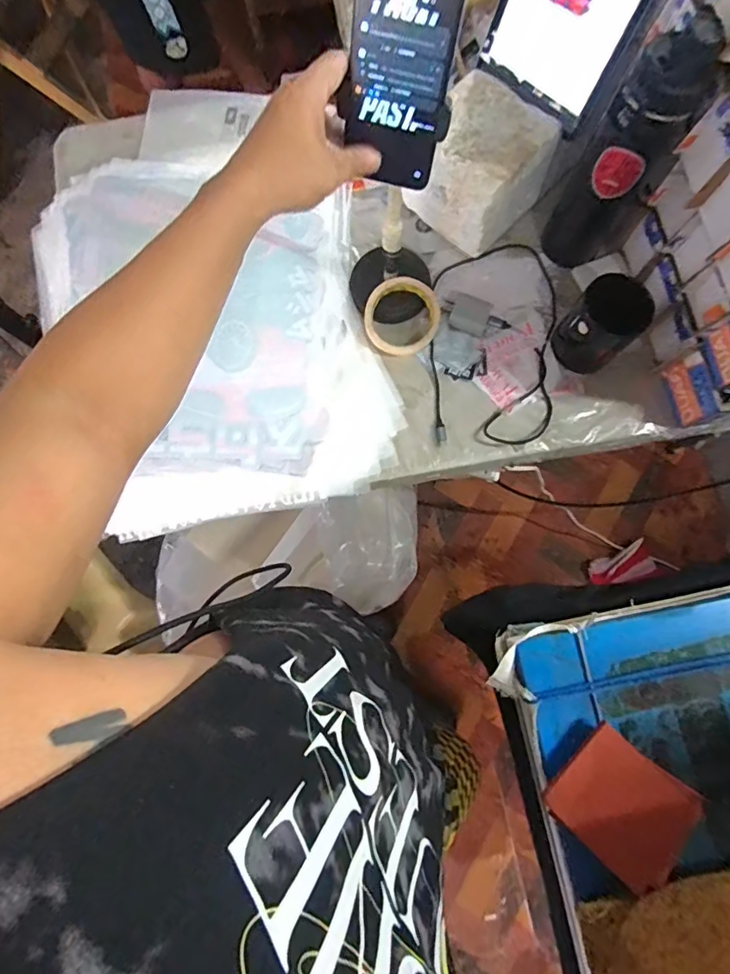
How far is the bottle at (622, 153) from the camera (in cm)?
56.7
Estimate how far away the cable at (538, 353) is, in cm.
65.9
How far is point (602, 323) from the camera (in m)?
0.573
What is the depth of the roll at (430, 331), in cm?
65.9
